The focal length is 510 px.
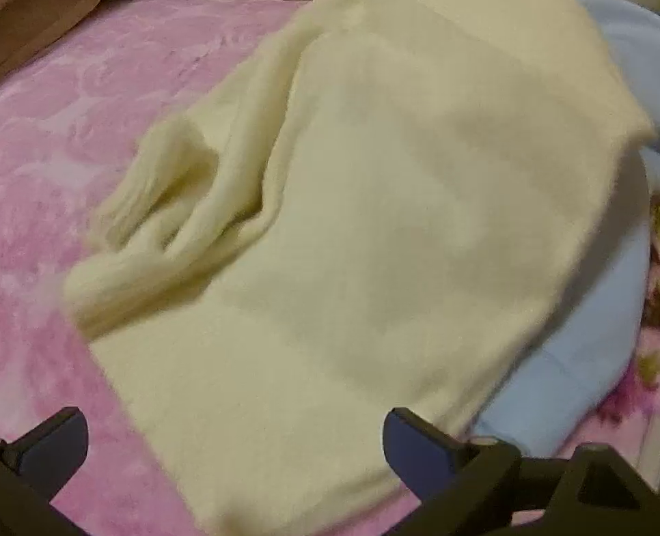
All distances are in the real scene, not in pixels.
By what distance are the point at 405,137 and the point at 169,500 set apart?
224 millimetres

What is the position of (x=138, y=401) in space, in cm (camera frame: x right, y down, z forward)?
(-10.6, 7.5, 26.4)

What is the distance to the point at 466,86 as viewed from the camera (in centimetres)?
25.2

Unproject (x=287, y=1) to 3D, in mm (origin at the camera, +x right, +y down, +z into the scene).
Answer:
(-42, -353, 609)

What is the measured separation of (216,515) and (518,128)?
24.4 cm

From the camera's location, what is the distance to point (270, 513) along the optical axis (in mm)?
216

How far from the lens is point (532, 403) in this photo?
0.239 metres

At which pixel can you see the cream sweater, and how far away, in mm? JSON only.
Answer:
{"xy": [350, 197], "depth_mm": 254}

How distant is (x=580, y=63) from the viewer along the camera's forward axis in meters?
0.257

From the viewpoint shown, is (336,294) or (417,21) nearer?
(336,294)

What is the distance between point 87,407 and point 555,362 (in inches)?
10.70

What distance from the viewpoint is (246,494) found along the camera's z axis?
8.86 inches

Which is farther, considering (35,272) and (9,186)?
(9,186)

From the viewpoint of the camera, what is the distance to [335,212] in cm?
25.5

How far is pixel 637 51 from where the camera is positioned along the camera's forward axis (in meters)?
0.332

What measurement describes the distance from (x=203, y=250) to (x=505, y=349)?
0.568 feet

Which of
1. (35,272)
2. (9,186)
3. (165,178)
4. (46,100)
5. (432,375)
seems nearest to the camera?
(432,375)

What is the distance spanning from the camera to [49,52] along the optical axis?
63.9 cm
